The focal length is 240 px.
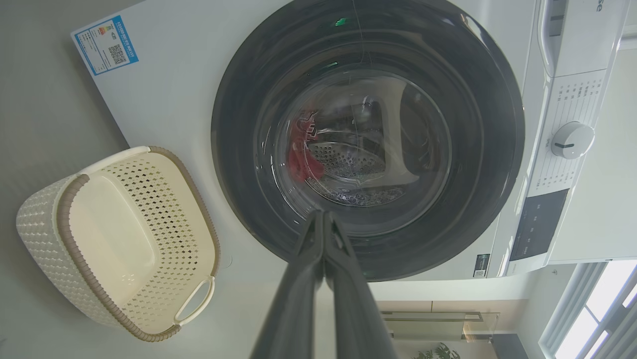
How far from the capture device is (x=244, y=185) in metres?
0.352

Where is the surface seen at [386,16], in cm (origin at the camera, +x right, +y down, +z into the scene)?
(7.0, -15.9, 23.7)

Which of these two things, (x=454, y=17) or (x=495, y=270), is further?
(x=495, y=270)

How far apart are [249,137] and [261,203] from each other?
0.105 meters

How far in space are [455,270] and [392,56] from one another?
1.188 ft

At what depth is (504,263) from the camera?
39.7 cm

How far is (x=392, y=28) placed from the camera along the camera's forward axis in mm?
245

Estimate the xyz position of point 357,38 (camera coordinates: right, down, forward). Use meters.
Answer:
(0.044, -0.147, 0.256)

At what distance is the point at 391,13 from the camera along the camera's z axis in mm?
234

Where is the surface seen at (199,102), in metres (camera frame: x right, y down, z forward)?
(-0.149, -0.093, 0.307)

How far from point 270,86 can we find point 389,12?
0.488ft

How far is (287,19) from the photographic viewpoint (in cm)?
24.8

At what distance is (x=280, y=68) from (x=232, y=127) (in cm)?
9.8

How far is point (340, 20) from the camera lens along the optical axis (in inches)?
9.57

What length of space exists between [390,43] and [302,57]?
0.316 feet

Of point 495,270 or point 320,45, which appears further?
point 495,270

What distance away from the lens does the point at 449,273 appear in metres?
0.417

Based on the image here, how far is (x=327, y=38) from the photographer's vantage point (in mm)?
255

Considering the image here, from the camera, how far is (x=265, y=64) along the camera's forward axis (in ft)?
0.897
